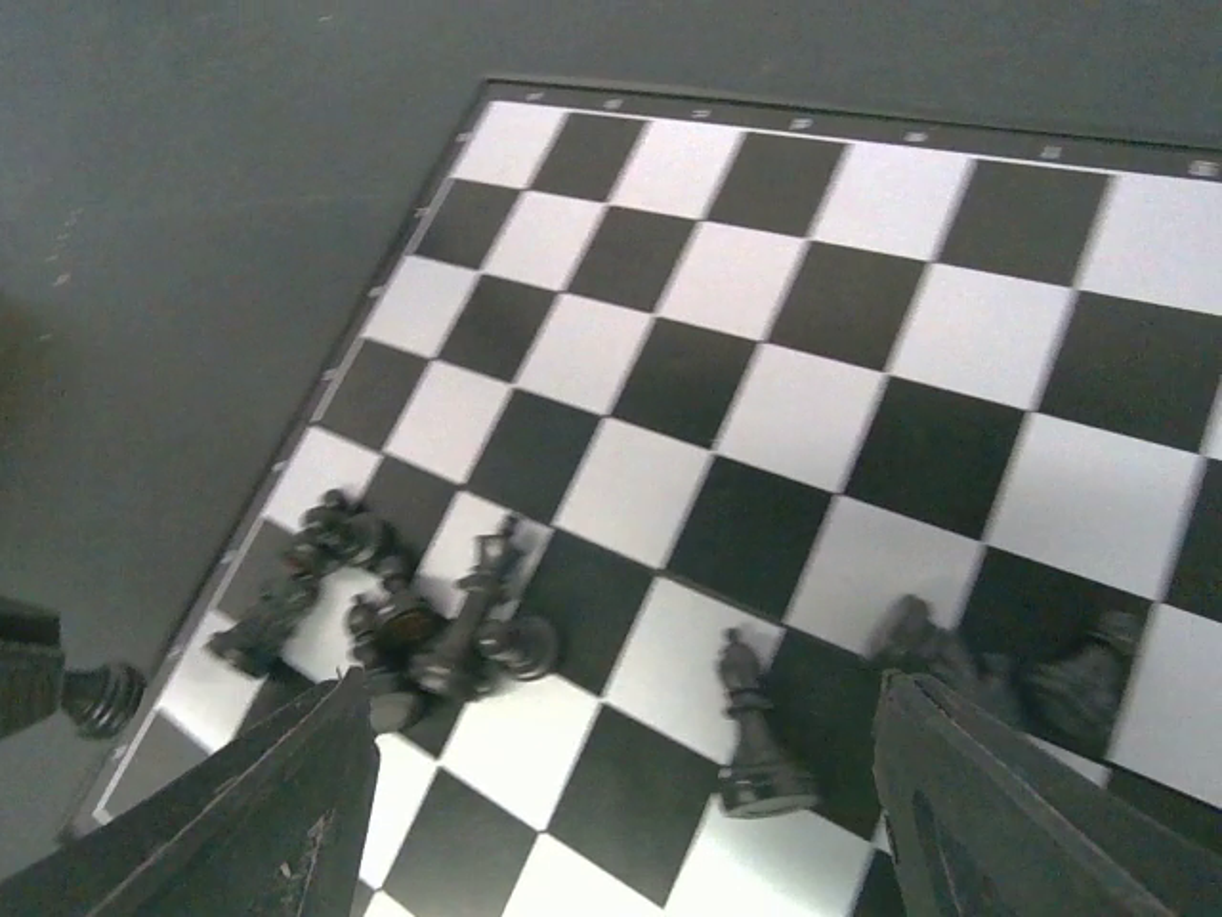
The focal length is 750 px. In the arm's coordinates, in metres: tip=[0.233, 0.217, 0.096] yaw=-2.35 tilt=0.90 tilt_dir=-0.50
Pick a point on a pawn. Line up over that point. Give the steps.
Pawn: at (524, 644)
Going straight down, the gripper lands at: (725, 740)
Gap right in the picture ≈ -0.047 m
Gap up in the picture ≈ 0.022 m
Picture right, in the arm's axes = (cos(yaw), sin(yaw)) = (cos(-2.35), sin(-2.35)) = (-0.703, -0.711)
Picture up, in the arm's axes = (-sin(yaw), cos(yaw)) = (0.711, -0.703)
Move = gap right × picture right + gap up × picture up = -0.047 × (-0.703, -0.711) + 0.022 × (0.711, -0.703) = (0.049, 0.018) m
New position = tip + move = (0.233, 0.217) + (0.049, 0.018) = (0.282, 0.235) m
Length of the move = √(0.049² + 0.018²) = 0.052 m
Already lined up (within 0.02 m)? 0.052 ≥ 0.02, so no
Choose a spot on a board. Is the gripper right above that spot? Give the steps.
Board: at (787, 371)
Going straight down, the gripper lands at: (725, 740)
Gap right in the picture ≈ 0.018 m
Gap up in the picture ≈ 0.085 m
Picture right, in the arm's axes = (cos(yaw), sin(yaw)) = (cos(-2.35), sin(-2.35)) = (-0.703, -0.711)
Picture up, in the arm's axes = (-sin(yaw), cos(yaw)) = (0.711, -0.703)
Move = gap right × picture right + gap up × picture up = 0.018 × (-0.703, -0.711) + 0.085 × (0.711, -0.703) = (0.048, -0.073) m
New position = tip + move = (0.233, 0.217) + (0.048, -0.073) = (0.281, 0.144) m
Length of the move = √(0.048² + (-0.073)²) = 0.087 m
Lined up (within 0.02 m)? 0.087 ≥ 0.02, so no
